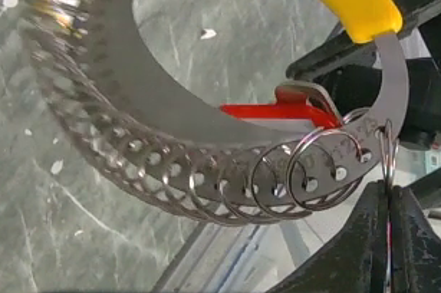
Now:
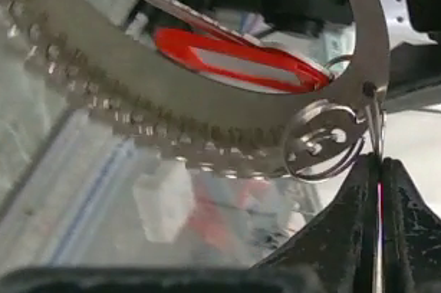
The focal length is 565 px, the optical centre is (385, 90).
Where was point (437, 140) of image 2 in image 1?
out of view
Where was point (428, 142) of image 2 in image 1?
out of view
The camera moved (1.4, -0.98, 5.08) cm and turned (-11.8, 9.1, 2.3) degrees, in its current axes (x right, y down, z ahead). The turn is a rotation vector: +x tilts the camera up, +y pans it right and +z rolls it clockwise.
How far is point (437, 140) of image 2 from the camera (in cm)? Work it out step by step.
Same point in image 1: out of view, so can't triangulate
Depth ≈ 161.2 cm
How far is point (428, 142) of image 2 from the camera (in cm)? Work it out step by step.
Same point in image 1: out of view, so can't triangulate
Depth ≈ 163.9 cm
